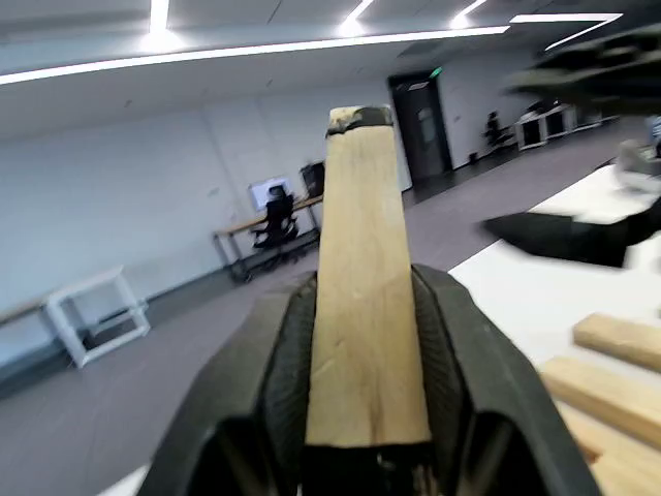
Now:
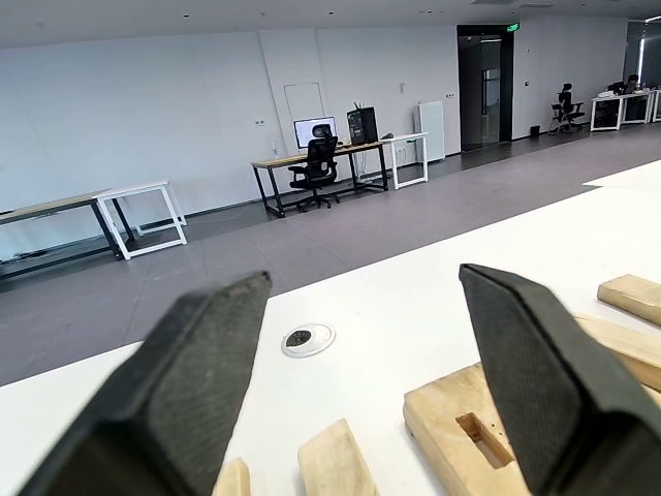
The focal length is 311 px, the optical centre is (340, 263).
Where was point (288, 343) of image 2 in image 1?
hidden
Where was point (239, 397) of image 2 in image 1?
on the gripper
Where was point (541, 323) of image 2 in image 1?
on the gripper
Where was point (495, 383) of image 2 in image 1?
on the gripper
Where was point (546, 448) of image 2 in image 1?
on the gripper
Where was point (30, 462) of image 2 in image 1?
out of view
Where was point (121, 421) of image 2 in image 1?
on the gripper
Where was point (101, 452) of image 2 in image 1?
on the gripper
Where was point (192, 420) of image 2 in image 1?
on the gripper
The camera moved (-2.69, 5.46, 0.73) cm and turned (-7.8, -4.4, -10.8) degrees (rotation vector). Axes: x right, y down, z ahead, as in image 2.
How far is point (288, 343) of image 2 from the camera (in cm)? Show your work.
In image 1: hidden, so can't triangulate
Estimated depth ≈ 36.0 cm
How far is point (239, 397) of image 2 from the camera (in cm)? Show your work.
In image 1: it moves with the camera, so can't triangulate
Estimated depth ≈ 7.5 cm
